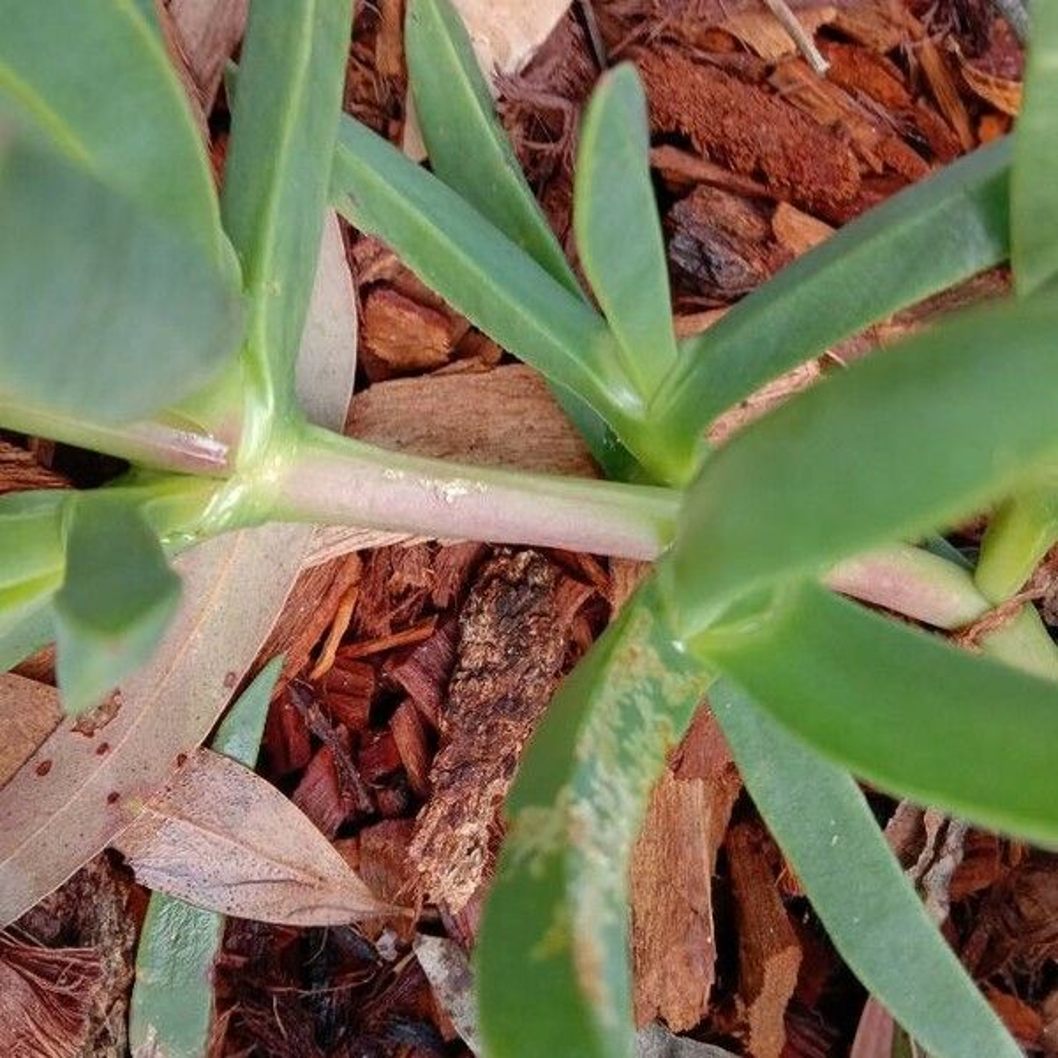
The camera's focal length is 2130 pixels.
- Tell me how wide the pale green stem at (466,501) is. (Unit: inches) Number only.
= 0.3
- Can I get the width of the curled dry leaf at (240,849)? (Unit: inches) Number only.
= 0.7
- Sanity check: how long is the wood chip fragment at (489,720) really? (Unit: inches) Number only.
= 2.0
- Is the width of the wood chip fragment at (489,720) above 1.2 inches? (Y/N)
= N.
